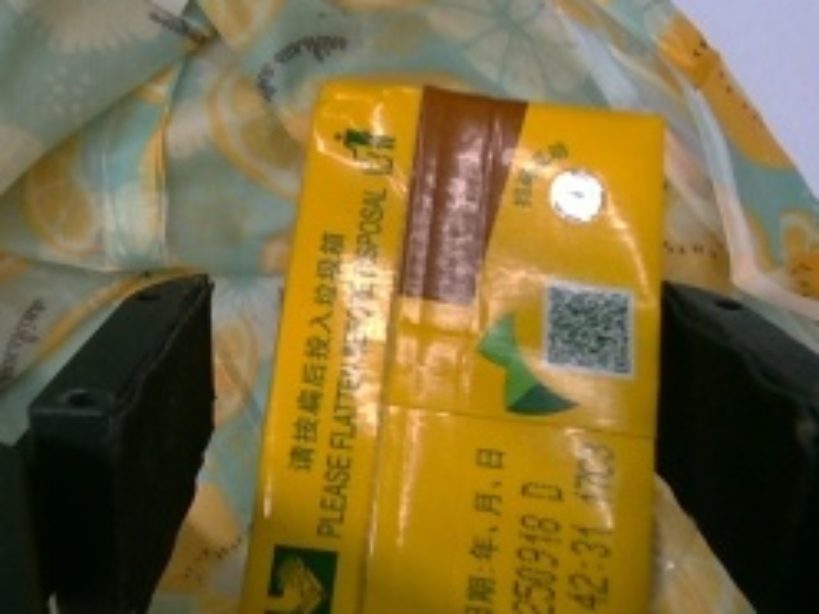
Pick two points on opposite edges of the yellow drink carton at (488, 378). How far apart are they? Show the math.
Actual size: about 3.9 cm
Opposite edges: (277, 372), (656, 384)
Size in the image = sqrt((656 - 277)^2 + (384 - 372)^2) = 379 px
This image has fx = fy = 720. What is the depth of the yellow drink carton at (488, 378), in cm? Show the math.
Distance from the camera = focal length * actual size / size in the image = 720 * 3.9 / 379 = 7.4 cm
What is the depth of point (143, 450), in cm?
7.3
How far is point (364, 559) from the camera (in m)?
0.068
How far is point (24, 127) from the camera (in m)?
0.140
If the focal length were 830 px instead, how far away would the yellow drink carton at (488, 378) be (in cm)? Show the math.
Distance from the camera = focal length * actual size / size in the image = 830 * 3.9 / 379 = 8.5 cm
